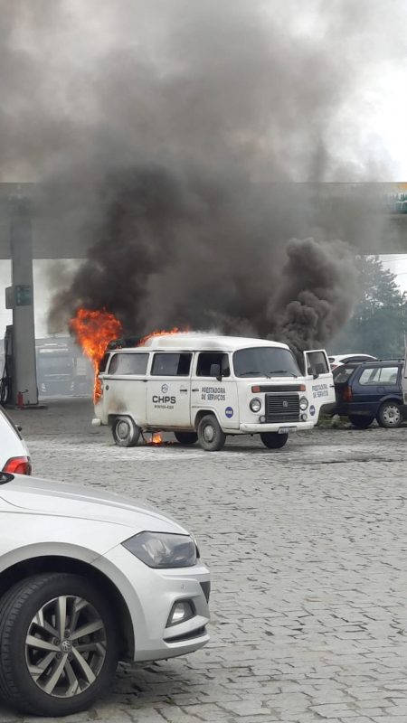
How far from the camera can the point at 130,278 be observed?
3969cm

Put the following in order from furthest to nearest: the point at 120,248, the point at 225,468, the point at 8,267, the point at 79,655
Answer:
1. the point at 8,267
2. the point at 120,248
3. the point at 225,468
4. the point at 79,655

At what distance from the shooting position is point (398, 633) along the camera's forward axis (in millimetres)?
6461

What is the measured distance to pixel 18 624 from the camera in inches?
187

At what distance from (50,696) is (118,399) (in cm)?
1772

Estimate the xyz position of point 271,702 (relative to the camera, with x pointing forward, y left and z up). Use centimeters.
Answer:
(512, -31, -155)

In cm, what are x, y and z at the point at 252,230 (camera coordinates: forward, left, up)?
(4109, -180, 477)

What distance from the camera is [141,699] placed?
17.1 feet

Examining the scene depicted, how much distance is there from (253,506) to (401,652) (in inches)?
266

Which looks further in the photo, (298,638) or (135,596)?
(298,638)

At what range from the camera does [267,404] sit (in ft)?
67.6

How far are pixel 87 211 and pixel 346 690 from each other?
35362 mm

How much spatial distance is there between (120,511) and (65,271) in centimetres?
3926

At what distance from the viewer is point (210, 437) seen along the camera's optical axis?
2106 centimetres

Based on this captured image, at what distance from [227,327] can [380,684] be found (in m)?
35.7

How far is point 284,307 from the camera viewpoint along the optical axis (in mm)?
39188

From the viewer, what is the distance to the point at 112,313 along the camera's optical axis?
39.1 m

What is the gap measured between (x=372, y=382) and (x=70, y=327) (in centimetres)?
1519

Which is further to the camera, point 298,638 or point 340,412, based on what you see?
point 340,412

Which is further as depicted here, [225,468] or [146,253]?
[146,253]

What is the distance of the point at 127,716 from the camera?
4.93m

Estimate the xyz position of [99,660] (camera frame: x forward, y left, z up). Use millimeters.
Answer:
(4926, 457, -1307)

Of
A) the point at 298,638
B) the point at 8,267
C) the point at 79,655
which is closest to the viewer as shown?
the point at 79,655
